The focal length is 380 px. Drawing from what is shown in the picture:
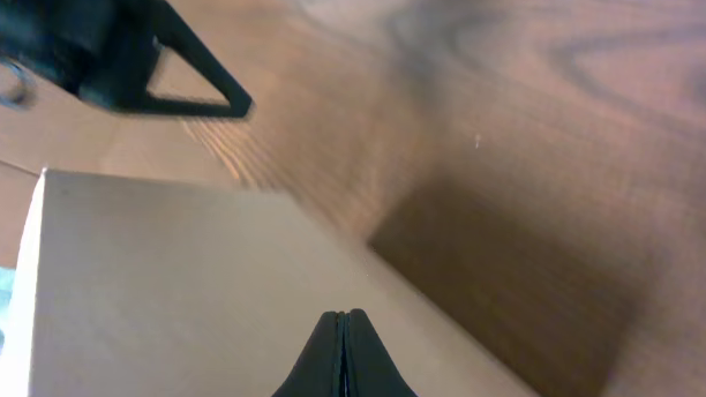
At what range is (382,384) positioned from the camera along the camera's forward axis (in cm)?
6.1

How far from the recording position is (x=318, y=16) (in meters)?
0.510

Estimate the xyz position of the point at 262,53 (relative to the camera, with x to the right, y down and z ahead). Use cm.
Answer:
(-13.6, -21.8, 55.9)

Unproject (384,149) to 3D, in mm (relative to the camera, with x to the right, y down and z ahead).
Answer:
(30, -47, 357)

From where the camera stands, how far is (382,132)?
367 mm

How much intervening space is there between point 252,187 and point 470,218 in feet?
0.883

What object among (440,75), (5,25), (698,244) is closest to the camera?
(5,25)

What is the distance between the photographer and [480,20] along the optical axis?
0.351 metres

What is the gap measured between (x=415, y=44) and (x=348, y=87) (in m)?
0.084

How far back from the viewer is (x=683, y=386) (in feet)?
0.626

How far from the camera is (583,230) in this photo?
24.1 cm

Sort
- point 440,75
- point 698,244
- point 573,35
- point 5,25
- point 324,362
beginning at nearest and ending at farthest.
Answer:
point 324,362, point 5,25, point 698,244, point 573,35, point 440,75

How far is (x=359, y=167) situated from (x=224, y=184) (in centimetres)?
21.1

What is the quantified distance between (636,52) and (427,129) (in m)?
0.156

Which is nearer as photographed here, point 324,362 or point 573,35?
point 324,362

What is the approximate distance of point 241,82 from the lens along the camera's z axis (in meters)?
0.564

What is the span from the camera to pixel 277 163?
44.1cm

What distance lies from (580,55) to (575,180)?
0.336 feet

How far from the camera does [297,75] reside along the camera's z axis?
48.6 cm

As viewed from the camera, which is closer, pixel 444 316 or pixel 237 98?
pixel 237 98

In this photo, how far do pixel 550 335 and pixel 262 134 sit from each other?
383 millimetres

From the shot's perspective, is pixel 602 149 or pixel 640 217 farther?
pixel 602 149

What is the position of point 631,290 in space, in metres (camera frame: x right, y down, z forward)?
(0.160, 0.053, 0.216)
